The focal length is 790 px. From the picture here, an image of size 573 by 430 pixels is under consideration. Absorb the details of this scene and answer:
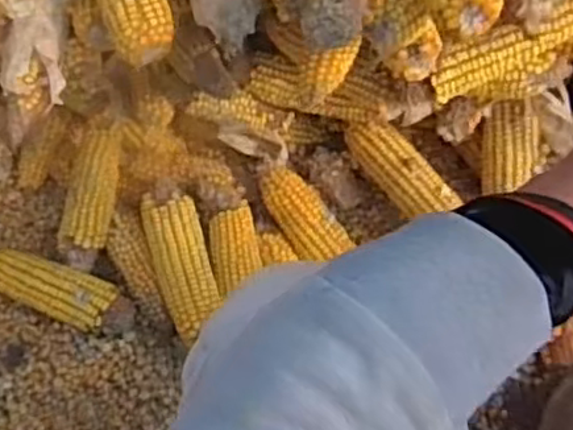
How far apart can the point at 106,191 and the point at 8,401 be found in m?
0.234

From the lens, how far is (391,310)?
1.044 ft

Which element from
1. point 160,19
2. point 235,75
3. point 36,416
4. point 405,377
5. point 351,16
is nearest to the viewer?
point 405,377

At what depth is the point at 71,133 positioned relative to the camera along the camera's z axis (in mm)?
887

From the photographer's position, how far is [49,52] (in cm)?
68.8

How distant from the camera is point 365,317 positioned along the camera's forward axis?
1.042 ft

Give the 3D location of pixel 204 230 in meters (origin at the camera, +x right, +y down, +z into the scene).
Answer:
(-0.084, 0.015, 0.805)

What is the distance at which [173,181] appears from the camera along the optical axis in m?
0.822

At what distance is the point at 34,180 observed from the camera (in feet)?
2.811

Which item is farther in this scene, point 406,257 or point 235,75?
point 235,75

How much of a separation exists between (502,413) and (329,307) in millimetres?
544

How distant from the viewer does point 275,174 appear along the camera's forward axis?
80.8 cm

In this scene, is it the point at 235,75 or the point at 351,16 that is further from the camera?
the point at 235,75

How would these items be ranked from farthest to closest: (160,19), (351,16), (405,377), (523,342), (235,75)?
(235,75), (160,19), (351,16), (523,342), (405,377)

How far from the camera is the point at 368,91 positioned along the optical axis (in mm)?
752

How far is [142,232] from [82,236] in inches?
2.49

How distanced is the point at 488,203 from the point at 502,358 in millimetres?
65

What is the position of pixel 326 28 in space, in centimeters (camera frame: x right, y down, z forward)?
(2.5, -12.4, 54.2)

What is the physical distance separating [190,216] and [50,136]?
0.670 feet

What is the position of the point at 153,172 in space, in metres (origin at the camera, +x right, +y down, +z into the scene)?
(-0.142, -0.046, 0.835)

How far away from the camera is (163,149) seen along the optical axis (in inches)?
33.58

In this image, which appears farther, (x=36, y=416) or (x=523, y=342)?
(x=36, y=416)

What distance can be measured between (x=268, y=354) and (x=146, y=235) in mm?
512
